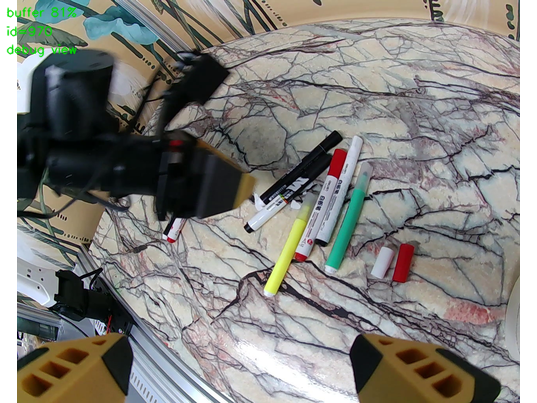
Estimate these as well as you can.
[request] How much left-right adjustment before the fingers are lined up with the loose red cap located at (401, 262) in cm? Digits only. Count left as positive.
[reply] -15.3
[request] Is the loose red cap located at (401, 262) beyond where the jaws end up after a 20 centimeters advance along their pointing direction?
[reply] No
